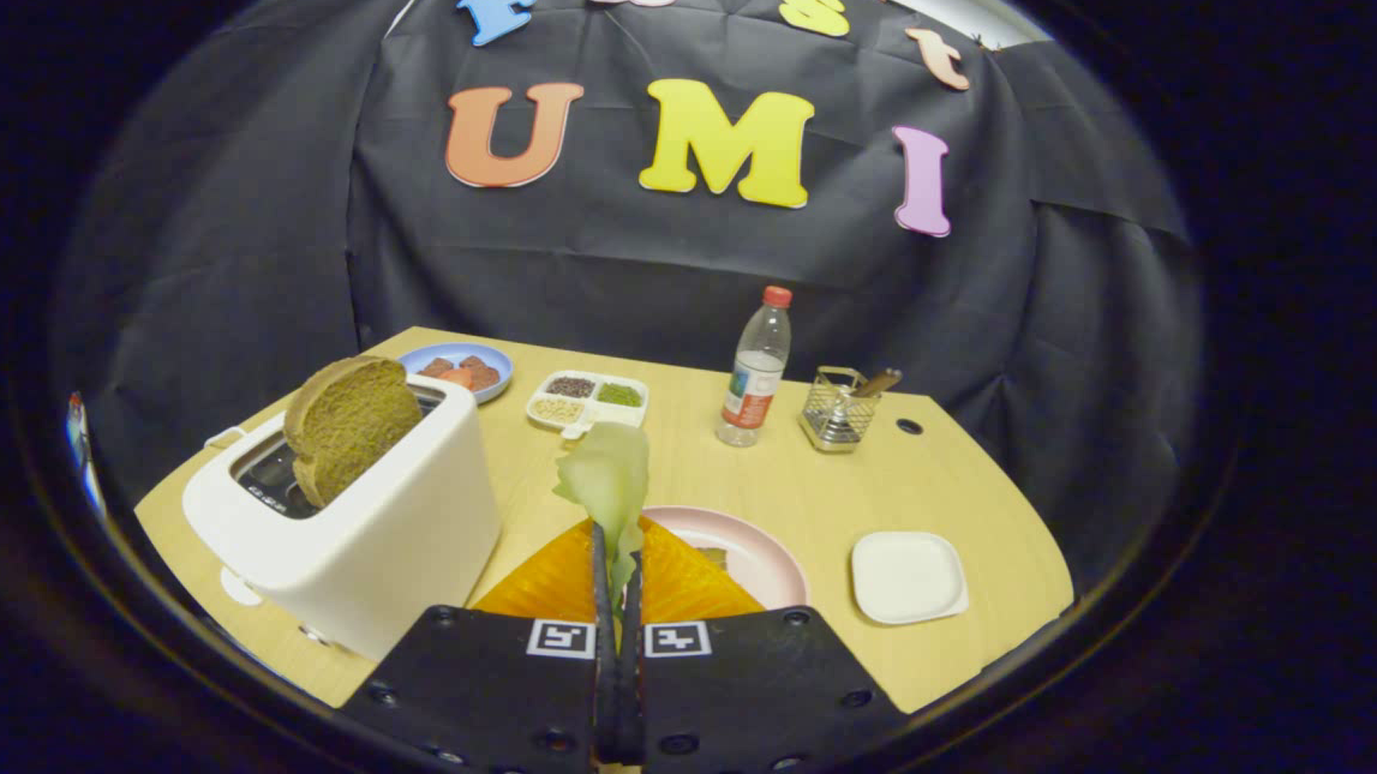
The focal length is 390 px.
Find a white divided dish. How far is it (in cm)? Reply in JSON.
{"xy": [587, 400], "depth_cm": 53.1}
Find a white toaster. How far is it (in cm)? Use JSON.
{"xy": [371, 534], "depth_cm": 12.1}
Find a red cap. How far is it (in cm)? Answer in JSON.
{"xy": [777, 298], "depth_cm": 42.6}
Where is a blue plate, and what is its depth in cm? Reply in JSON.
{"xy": [461, 369], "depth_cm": 54.0}
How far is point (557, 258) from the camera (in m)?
0.788
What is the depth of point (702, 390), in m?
0.657
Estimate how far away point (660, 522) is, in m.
0.317
